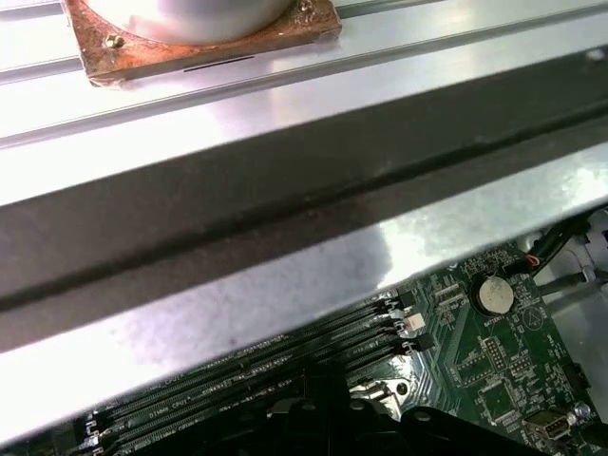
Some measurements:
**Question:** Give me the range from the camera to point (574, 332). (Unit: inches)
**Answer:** The camera is 8.6 inches from point (574, 332).

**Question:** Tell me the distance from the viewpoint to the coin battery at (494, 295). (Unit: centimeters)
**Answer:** About 19.5 centimeters from the camera.

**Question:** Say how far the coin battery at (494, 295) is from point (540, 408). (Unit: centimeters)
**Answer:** About 6.1 centimeters apart.

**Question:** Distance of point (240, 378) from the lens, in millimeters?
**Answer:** Its depth is about 169 millimeters.

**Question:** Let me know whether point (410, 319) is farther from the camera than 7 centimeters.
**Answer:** Yes.

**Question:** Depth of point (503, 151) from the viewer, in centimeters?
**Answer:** Close to 4.2 centimeters.

